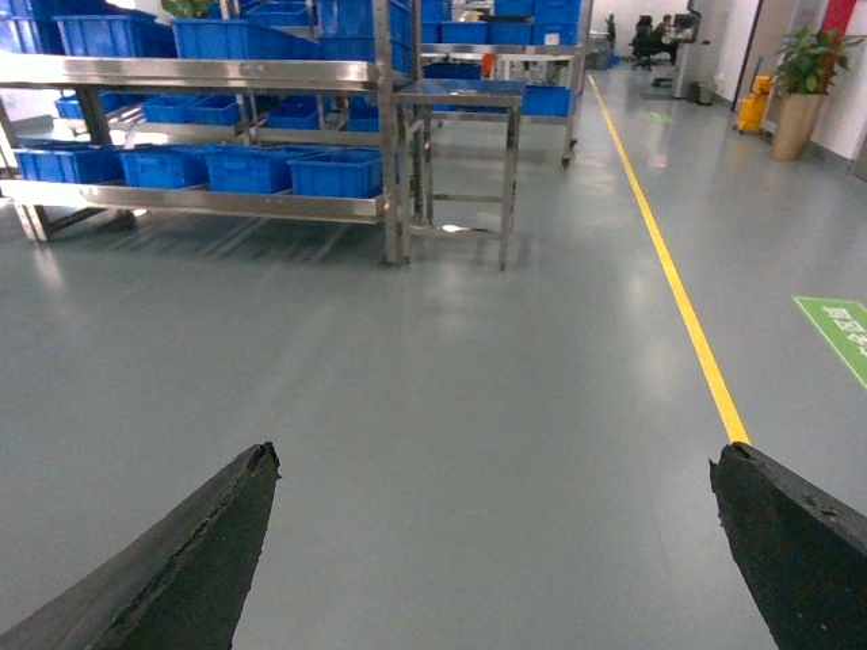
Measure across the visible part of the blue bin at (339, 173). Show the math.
Real size ~ 40.1 cm
Endpoints: (291, 173), (382, 173)
Apparent size = 382 - 291 = 91 px
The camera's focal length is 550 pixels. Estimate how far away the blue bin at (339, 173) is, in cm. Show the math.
Depth = focal length * real size / apparent size = 550 * 40.1 / 91 = 242.4 cm
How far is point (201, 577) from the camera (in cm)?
7.4
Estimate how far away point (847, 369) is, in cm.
189.6
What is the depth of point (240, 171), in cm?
244.2
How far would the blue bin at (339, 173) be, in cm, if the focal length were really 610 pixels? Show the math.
Depth = focal length * real size / apparent size = 610 * 40.1 / 91 = 268.8 cm
